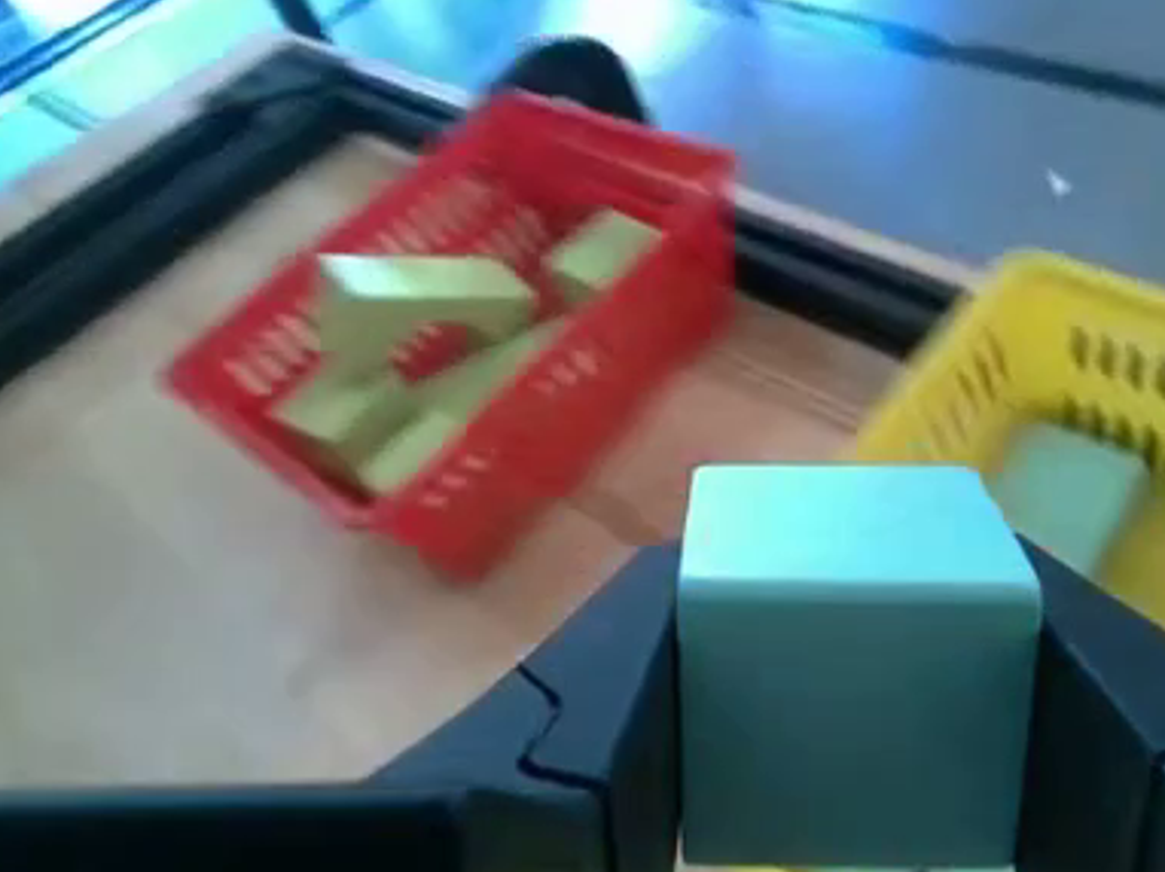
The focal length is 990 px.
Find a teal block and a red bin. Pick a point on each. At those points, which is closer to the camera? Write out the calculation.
Teal block: at (849, 663), depth ≈ 8.3 cm
Red bin: at (663, 248), depth ≈ 28.4 cm
Depths: 8.3 < 28.4
Closer to the camera: teal block
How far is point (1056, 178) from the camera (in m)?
1.677
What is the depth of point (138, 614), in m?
0.306
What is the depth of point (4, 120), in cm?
262.5
